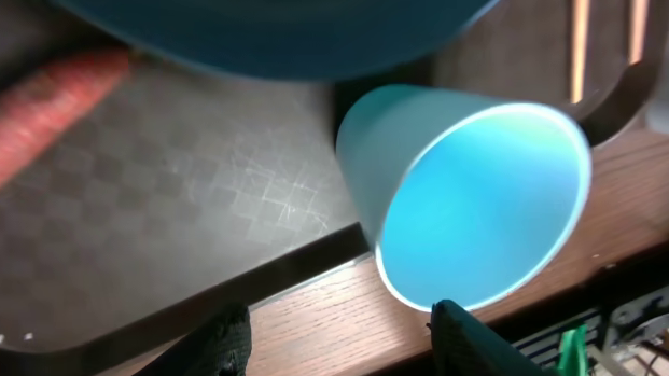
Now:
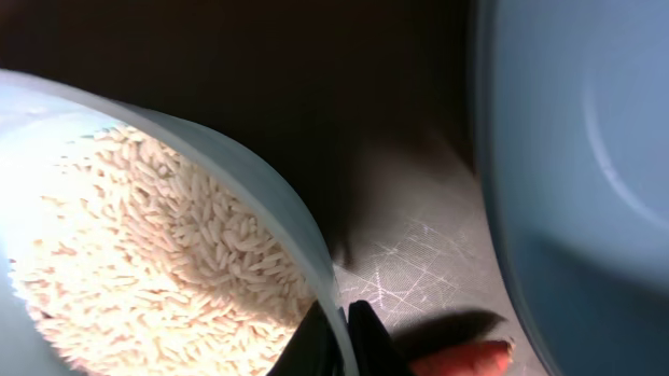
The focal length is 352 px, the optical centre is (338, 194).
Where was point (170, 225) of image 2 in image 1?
out of view
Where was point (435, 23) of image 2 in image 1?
out of view
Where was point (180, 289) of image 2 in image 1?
out of view
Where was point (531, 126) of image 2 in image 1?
out of view
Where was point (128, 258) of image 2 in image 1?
out of view
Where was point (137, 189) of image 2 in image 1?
out of view
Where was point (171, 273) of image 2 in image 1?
out of view
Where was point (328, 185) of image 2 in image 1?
out of view
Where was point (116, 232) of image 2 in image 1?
out of view
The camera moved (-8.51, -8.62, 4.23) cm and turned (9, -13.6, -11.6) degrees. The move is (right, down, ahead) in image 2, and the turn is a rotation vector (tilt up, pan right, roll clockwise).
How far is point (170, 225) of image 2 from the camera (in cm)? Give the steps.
In image 1: out of view, so can't triangulate
Depth by eye ≈ 10.0 cm
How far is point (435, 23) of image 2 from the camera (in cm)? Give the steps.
In image 1: out of view, so can't triangulate
Depth by eye ≈ 8.7 cm
